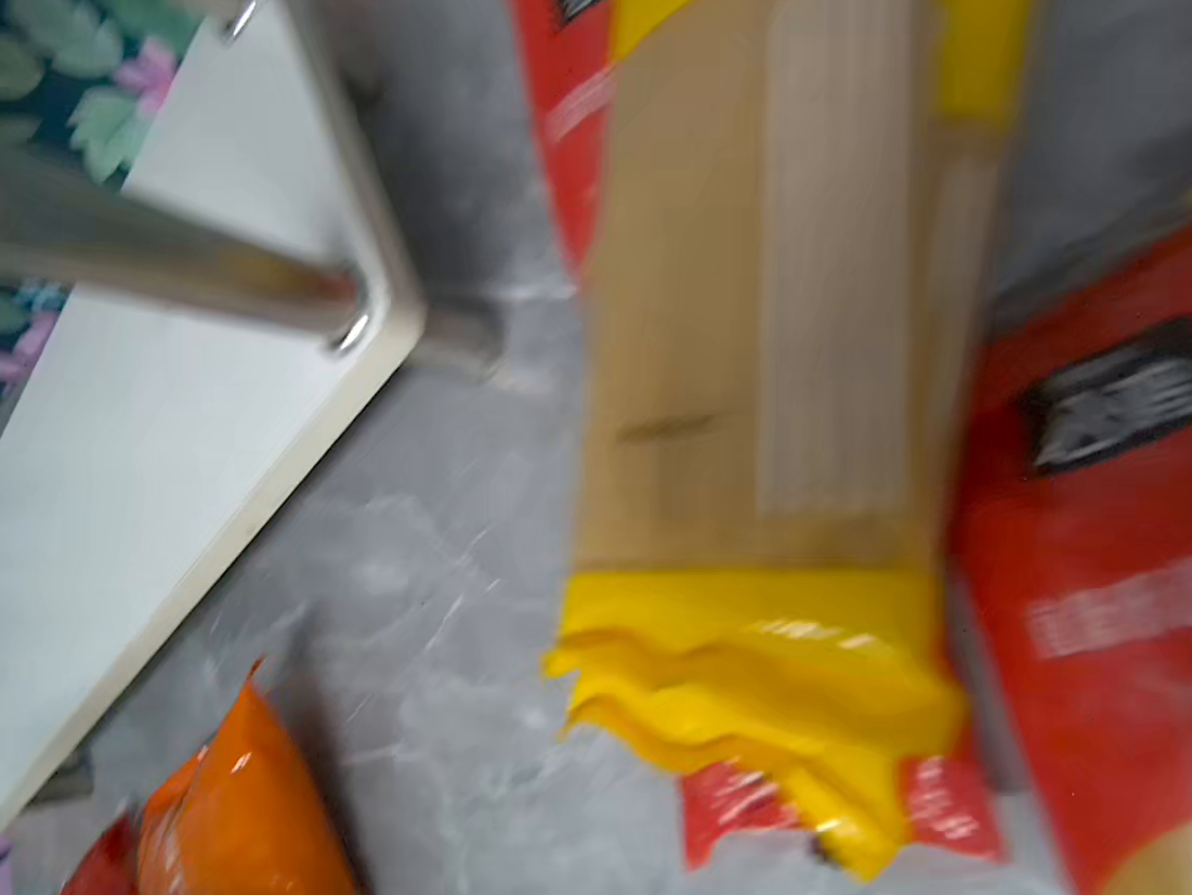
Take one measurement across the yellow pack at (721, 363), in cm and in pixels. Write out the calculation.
Actual size ~ 8.2 cm
Endpoints: (591, 351), (964, 388)
Size in the image = sqrt((964 - 591)**2 + (388 - 351)**2) = 375 px
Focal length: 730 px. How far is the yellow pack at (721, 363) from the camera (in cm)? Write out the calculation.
Distance = focal length * actual size / size in the image = 730 * 8.2 / 375 = 16.0 cm
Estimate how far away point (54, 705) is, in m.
0.398
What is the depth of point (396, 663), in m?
0.326
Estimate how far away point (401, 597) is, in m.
0.326
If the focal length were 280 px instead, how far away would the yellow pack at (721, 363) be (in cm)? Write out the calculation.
Distance = focal length * actual size / size in the image = 280 * 8.2 / 375 = 6.1 cm
